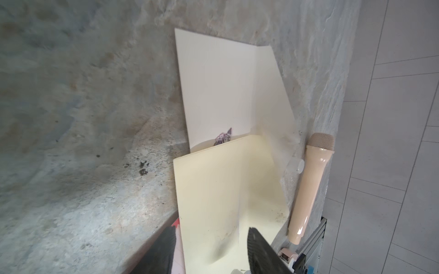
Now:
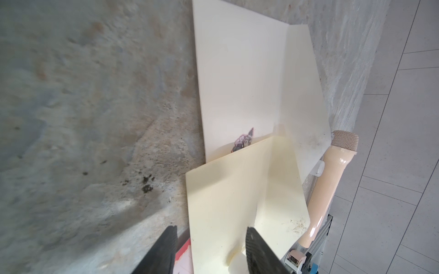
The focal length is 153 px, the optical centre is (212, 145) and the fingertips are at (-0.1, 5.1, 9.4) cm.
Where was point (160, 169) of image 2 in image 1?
[153, 157]
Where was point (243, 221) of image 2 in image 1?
[227, 210]
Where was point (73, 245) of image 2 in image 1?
[87, 211]
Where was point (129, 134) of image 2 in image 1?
[129, 129]
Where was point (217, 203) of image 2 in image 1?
[202, 189]
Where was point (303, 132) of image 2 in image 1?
[276, 131]
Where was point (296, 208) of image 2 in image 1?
[275, 198]
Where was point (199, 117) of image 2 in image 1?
[184, 118]
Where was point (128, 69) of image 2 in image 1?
[129, 83]
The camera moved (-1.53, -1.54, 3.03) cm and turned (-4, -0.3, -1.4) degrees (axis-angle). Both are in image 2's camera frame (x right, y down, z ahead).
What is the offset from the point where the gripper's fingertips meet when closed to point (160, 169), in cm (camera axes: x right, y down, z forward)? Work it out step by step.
Same point in image 1: (153, 157)
Lens distortion: small
Without the rotation = (153, 157) rotated by (4, 0.3, 1.4) degrees = (154, 145)
Parallax in y = 145 - 169 = -24 px
Pixels from centre = 145 - 145 = 0 px
Depth = (focal length * move down - pixels from centre * move ahead) / parallax = (153 * (-1.54) - 0 * 3.03) / (-24) = (-235.62 - 0) / (-24) = -235.62 / (-24) = 9.8 cm
Right of the camera = (x - centre x) * depth / focal length = (160 - 212) * 9.8 / 153 = -3.3 cm
Down from the camera = (y - centre y) * depth / focal length = (169 - 145) * 9.8 / 153 = 1.5 cm
Offset = (right, down, depth) - fingertips = (-3.3, 1.5, 9.8) - (-0.1, 5.1, 9.4) = (-3.2, -3.6, 0.4) cm
Between the fingers? no
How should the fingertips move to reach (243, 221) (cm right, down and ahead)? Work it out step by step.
Same point in image 1: (227, 210)
Lens distortion: small
Without the rotation = (227, 210) rotated by (4, 0.3, 1.4) degrees = (226, 198)
Parallax in y = 198 - 221 = -23 px
Pixels from centre = 198 - 145 = 53 px
Depth = (focal length * move down - pixels from centre * move ahead) / parallax = (153 * (-1.54) - 53 * 3.03) / (-23) = (-235.62 - 160.59) / (-23) = -396.21 / (-23) = 17.2 cm
Right of the camera ≈ 3.5 cm
Down from the camera ≈ 8.0 cm
Offset = (right, down, depth) - fingertips = (3.5, 8.0, 17.2) - (-0.1, 5.1, 9.4) = (3.6, 2.9, 7.8) cm
Between the fingers? no
